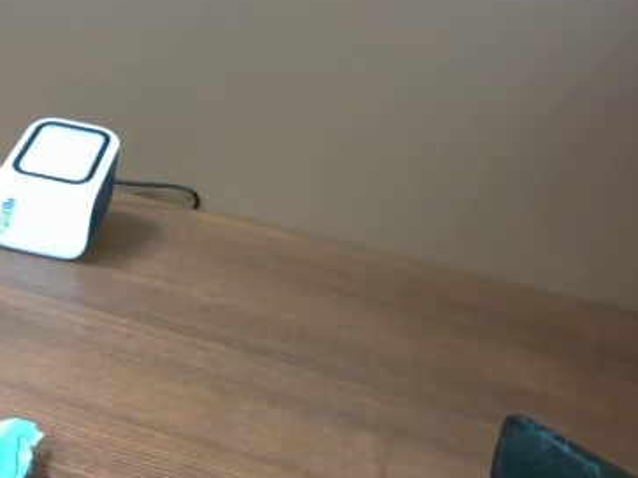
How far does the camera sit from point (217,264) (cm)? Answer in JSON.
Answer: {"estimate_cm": 52.7}
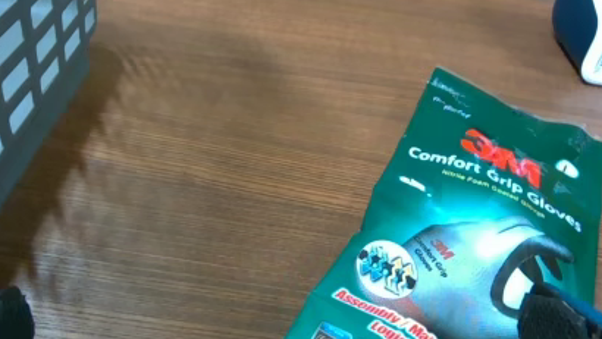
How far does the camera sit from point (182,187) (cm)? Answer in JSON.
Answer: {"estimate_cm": 30.3}
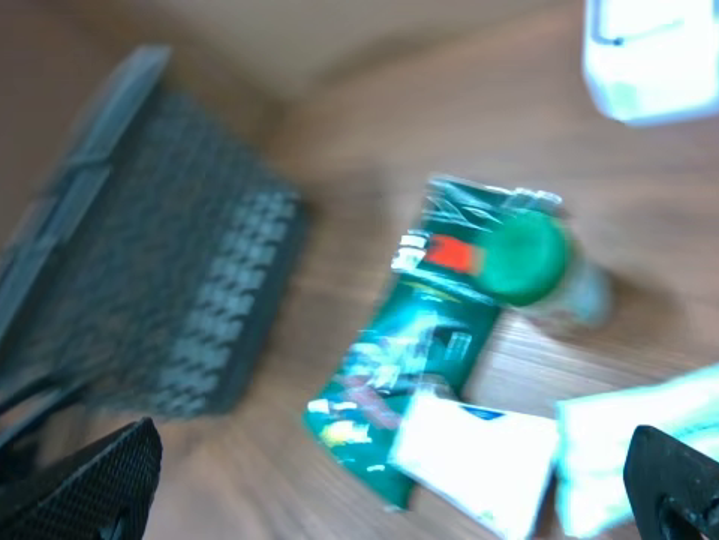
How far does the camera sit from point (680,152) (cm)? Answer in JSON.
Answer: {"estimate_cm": 35.8}
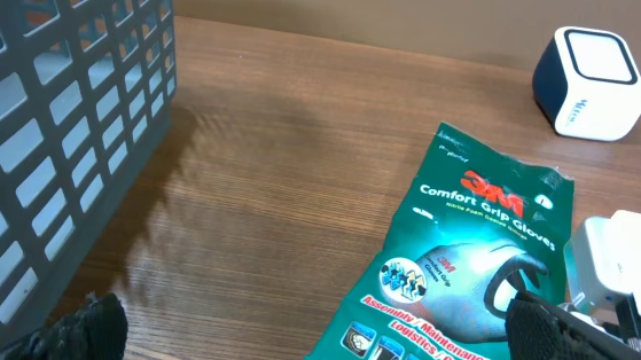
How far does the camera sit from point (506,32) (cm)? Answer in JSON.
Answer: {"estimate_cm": 54.1}
